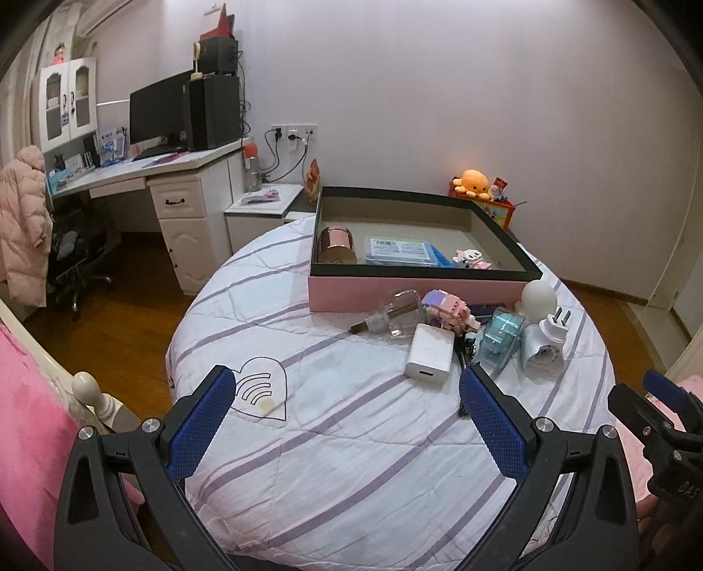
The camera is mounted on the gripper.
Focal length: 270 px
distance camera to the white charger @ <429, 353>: 22.6 cm
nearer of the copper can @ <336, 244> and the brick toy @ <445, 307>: The brick toy
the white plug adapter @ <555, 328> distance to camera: 20.8 cm
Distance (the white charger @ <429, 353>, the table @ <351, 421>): 8.9 cm
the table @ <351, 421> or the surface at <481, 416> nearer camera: The surface at <481, 416>
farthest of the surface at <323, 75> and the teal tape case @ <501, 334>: The surface at <323, 75>
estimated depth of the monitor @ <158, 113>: 100.4 cm
